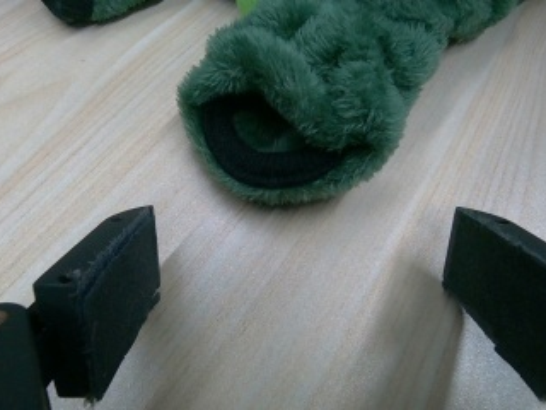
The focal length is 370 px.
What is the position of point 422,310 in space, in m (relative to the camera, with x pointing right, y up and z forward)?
(0.041, -0.029, 0.101)

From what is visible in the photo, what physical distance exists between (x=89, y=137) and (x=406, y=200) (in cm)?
10.8

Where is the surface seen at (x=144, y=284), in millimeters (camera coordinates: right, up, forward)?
(-29, -18, 82)

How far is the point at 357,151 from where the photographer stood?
0.101 m

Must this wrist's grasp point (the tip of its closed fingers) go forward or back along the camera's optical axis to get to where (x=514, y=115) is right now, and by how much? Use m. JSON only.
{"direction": "forward", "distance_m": 0.020}

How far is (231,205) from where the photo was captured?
115 mm

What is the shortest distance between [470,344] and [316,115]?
0.072 m

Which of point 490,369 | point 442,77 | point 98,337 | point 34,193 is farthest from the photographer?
point 442,77

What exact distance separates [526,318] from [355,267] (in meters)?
0.045

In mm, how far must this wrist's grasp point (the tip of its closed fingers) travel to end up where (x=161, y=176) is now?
48

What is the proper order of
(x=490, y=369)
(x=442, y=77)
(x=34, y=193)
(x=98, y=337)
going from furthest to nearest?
1. (x=442, y=77)
2. (x=34, y=193)
3. (x=490, y=369)
4. (x=98, y=337)

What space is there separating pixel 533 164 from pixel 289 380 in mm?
105

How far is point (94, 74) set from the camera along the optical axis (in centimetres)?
14.1

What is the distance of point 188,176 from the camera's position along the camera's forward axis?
0.120 metres

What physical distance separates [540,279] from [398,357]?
0.043 m

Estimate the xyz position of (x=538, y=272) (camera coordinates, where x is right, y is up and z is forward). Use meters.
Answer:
(0.046, -0.012, 0.064)

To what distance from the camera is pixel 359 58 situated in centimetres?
9.8

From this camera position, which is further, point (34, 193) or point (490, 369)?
point (34, 193)

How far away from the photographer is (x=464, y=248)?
84mm

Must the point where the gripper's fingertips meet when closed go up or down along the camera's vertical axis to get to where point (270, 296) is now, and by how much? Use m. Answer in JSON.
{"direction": "down", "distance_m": 0.018}

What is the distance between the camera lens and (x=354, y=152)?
0.333 feet

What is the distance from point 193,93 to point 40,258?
0.066 metres

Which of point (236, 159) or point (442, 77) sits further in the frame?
point (442, 77)

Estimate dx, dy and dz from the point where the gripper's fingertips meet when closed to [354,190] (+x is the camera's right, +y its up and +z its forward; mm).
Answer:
(17, 12, 4)

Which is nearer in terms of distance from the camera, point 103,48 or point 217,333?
point 217,333

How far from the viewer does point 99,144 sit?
0.412 feet

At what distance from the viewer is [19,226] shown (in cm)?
11.1
